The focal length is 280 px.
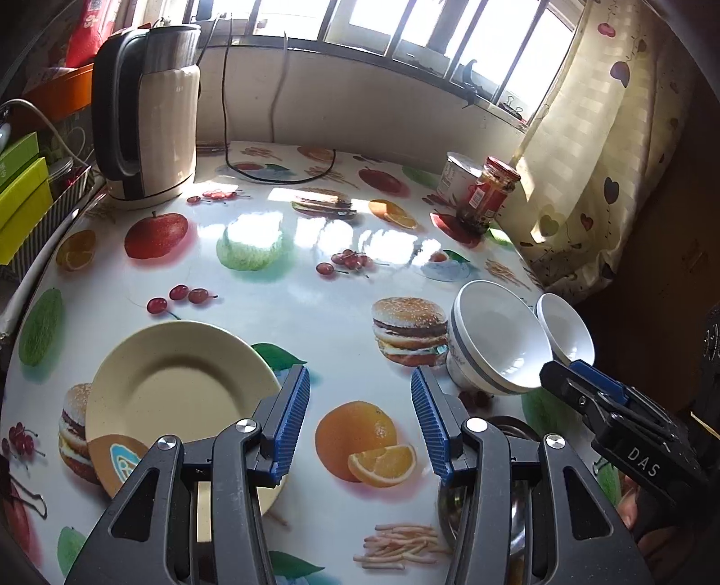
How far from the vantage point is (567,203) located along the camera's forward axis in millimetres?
452

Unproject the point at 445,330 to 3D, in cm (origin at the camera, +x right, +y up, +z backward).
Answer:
(9.4, -3.0, -28.5)

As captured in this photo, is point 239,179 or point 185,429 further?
point 239,179

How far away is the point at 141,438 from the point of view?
0.121 m

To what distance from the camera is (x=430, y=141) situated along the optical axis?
0.542 meters

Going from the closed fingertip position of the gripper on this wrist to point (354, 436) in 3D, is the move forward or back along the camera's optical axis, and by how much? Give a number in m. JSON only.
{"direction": "forward", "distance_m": 0.061}

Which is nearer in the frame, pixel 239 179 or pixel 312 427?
pixel 312 427

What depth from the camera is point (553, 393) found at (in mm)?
127

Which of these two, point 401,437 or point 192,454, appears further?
point 401,437

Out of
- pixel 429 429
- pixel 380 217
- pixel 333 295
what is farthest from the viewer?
pixel 380 217

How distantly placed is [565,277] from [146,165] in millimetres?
833

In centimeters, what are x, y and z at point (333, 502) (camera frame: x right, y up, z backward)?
(-1.7, -13.9, -15.5)

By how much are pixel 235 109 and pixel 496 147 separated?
615 mm

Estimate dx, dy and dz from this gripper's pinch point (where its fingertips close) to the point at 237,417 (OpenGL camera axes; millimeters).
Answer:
(-77, -38, -23)

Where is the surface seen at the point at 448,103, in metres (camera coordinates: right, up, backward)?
(0.199, 0.435, -0.467)

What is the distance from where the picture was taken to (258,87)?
0.388m

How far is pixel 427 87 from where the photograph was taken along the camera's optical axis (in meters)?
0.437

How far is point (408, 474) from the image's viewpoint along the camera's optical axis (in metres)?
0.182

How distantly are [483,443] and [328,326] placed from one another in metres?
0.191

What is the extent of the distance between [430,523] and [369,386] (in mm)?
128

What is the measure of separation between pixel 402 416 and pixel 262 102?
0.574m

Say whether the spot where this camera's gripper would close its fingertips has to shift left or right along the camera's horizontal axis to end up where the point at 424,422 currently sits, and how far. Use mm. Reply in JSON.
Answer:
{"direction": "right", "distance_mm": 24}

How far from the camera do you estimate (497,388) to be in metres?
0.182

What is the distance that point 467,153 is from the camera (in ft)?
1.869

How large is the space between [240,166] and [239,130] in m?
0.160

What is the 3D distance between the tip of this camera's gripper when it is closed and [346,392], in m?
0.090

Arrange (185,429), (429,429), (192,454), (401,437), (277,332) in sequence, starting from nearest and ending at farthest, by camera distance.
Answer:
(192,454) < (429,429) < (185,429) < (401,437) < (277,332)
